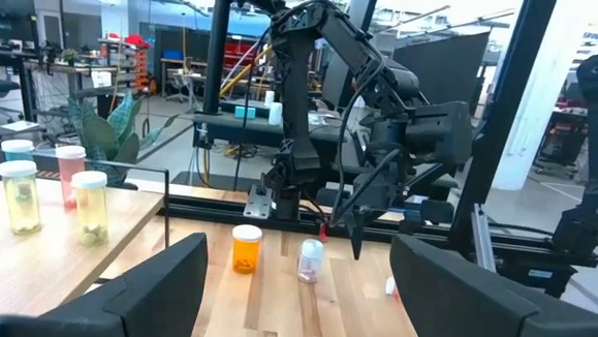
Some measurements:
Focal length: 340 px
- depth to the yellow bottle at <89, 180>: 27.6 cm
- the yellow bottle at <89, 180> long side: 6.6 cm
